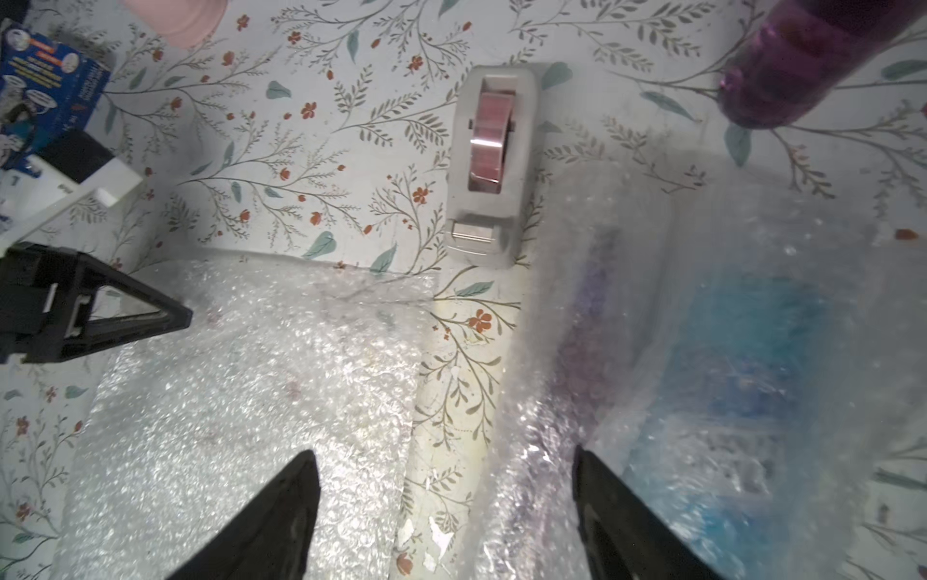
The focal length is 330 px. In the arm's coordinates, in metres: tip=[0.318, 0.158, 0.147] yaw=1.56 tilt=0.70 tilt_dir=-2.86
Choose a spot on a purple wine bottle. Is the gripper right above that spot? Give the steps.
Purple wine bottle: at (587, 352)
Going straight down, the gripper lands at: (491, 414)
Error right in the picture ≈ 0.050 m
Error up in the picture ≈ 0.034 m
Picture right, in the arm's axes = (cos(yaw), sin(yaw)) = (cos(1.56), sin(1.56)) = (0.011, 1.000)
Picture up, in the arm's axes = (-sin(yaw), cos(yaw)) = (-1.000, 0.011)
Move = error right × picture right + error up × picture up = 0.050 × (0.011, 1.000) + 0.034 × (-1.000, 0.011) = (-0.033, 0.050) m
New position = tip + move = (0.318, 0.158) + (-0.033, 0.050) = (0.285, 0.208) m
Length of the move = √((-0.033)² + 0.050²) = 0.060 m
Lined up (within 0.02 m)? 0.060 ≥ 0.02, so no
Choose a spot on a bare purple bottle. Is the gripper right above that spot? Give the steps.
Bare purple bottle: at (803, 61)
Going straight down, the gripper lands at: (491, 414)
Error right in the picture ≈ 0.167 m
Error up in the picture ≈ 0.173 m
Picture right, in the arm's axes = (cos(yaw), sin(yaw)) = (cos(1.56), sin(1.56)) = (0.011, 1.000)
Picture up, in the arm's axes = (-sin(yaw), cos(yaw)) = (-1.000, 0.011)
Move = error right × picture right + error up × picture up = 0.167 × (0.011, 1.000) + 0.173 × (-1.000, 0.011) = (-0.171, 0.169) m
New position = tip + move = (0.318, 0.158) + (-0.171, 0.169) = (0.147, 0.327) m
Length of the move = √((-0.171)² + 0.169²) = 0.240 m
Lined up (within 0.02 m)? 0.240 ≥ 0.02, so no
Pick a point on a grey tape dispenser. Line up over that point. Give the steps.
Grey tape dispenser: at (494, 166)
Going straight down, the gripper lands at: (491, 414)
Error right in the picture ≈ 0.006 m
Error up in the picture ≈ 0.137 m
Picture right, in the arm's axes = (cos(yaw), sin(yaw)) = (cos(1.56), sin(1.56)) = (0.011, 1.000)
Picture up, in the arm's axes = (-sin(yaw), cos(yaw)) = (-1.000, 0.011)
Move = error right × picture right + error up × picture up = 0.006 × (0.011, 1.000) + 0.137 × (-1.000, 0.011) = (-0.137, 0.008) m
New position = tip + move = (0.318, 0.158) + (-0.137, 0.008) = (0.181, 0.166) m
Length of the move = √((-0.137)² + 0.008²) = 0.137 m
Lined up before moving (within 0.02 m)? 0.137 ≥ 0.02, so no
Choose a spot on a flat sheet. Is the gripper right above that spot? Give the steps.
Flat sheet: at (240, 401)
Going straight down, the gripper lands at: (491, 414)
Error right in the picture ≈ -0.218 m
Error up in the picture ≈ -0.006 m (as if seen from straight overhead; perspective puts the point's pixel above the landing spot)
Picture right, in the arm's axes = (cos(yaw), sin(yaw)) = (cos(1.56), sin(1.56)) = (0.011, 1.000)
Picture up, in the arm's axes = (-sin(yaw), cos(yaw)) = (-1.000, 0.011)
Move = error right × picture right + error up × picture up = -0.218 × (0.011, 1.000) + (-0.006) × (-1.000, 0.011) = (0.004, -0.218) m
New position = tip + move = (0.318, 0.158) + (0.004, -0.218) = (0.322, -0.060) m
Length of the move = √(0.004² + (-0.218)²) = 0.218 m
Lined up (within 0.02 m)? 0.218 ≥ 0.02, so no
